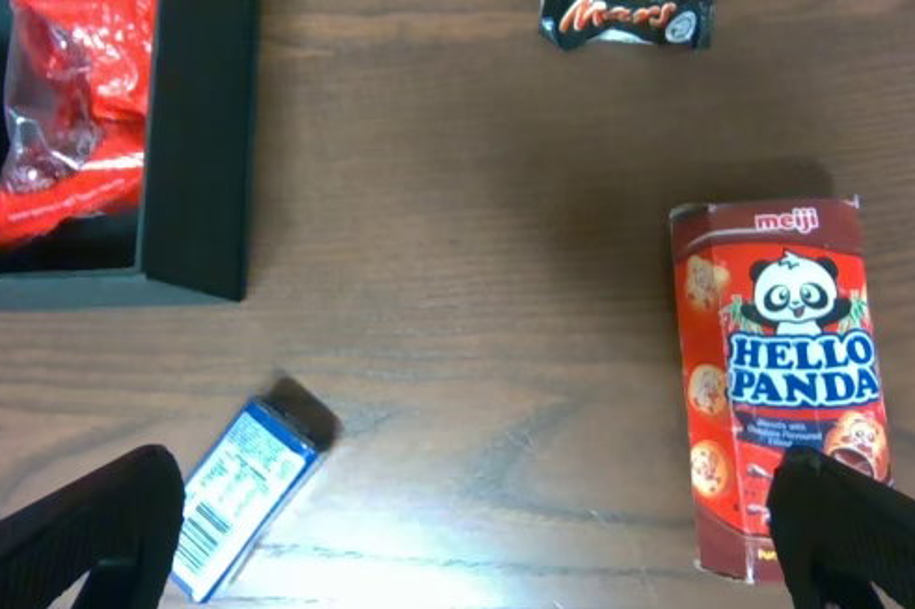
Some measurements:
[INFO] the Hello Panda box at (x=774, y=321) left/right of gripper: right
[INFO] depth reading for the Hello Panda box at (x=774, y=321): 22.9 cm
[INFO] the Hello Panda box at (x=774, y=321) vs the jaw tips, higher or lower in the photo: higher
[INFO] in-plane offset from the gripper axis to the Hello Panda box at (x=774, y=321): right: 11.4 cm / down: 4.1 cm
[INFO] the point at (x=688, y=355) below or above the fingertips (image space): above
